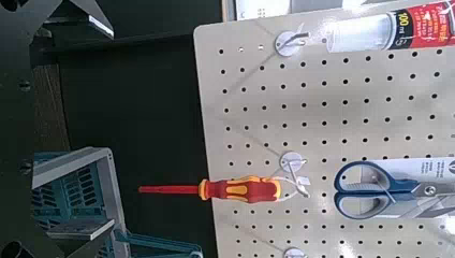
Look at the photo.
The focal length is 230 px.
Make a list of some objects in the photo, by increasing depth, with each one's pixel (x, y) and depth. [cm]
red and white tube: [433, 25]; 21.7 cm
blue scissors: [387, 191]; 26.1 cm
red and yellow screwdriver: [248, 189]; 27.9 cm
white hook: [288, 43]; 31.8 cm
white pegboard: [259, 105]; 35.1 cm

